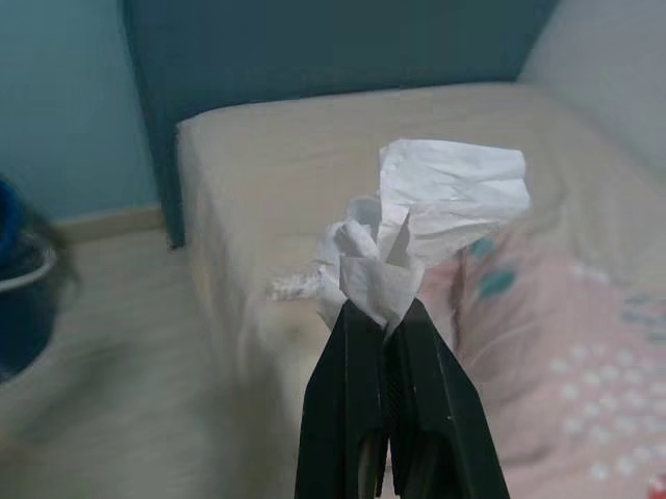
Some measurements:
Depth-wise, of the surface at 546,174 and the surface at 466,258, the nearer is the surface at 466,258.
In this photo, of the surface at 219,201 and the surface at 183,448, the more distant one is the surface at 183,448.
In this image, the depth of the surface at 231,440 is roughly 0.79 meters.
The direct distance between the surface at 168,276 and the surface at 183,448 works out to 0.34 meters.
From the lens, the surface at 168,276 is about 0.90 meters away.
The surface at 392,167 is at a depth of 0.10 meters.
